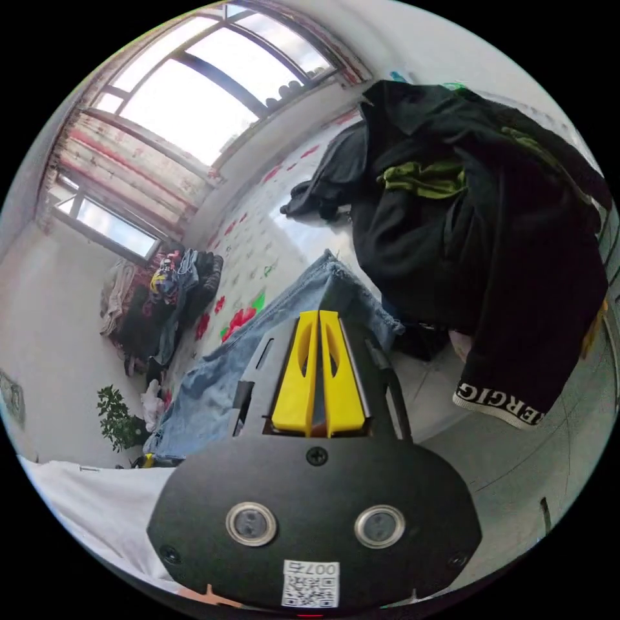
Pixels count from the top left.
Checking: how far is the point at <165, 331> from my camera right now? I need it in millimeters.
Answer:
approximately 881 mm
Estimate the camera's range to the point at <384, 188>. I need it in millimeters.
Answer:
approximately 231 mm
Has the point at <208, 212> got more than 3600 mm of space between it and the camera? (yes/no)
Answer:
no
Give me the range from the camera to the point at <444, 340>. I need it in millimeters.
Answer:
approximately 198 mm
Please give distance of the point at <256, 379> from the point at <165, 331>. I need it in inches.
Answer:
approximately 46.1 in
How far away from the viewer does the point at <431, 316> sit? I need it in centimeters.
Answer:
approximately 15.9 cm
